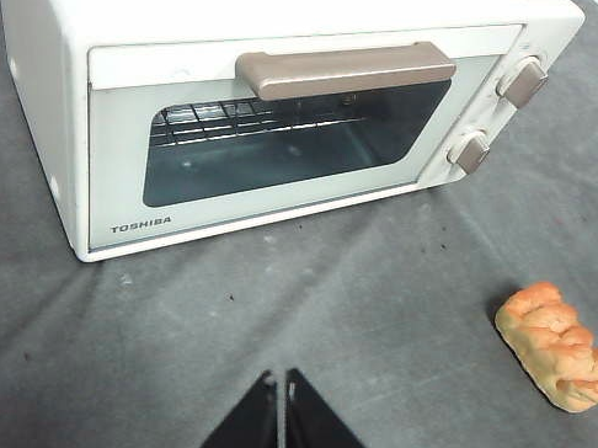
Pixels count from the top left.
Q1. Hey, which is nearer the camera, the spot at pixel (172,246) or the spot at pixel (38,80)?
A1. The spot at pixel (38,80).

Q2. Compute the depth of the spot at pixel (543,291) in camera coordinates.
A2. ~46.8 centimeters.

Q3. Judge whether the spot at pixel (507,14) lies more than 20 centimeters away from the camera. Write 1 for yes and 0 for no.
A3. 1

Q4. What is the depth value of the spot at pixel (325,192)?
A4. ~45.9 centimeters.

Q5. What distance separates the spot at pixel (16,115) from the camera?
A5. ~47.3 centimeters.

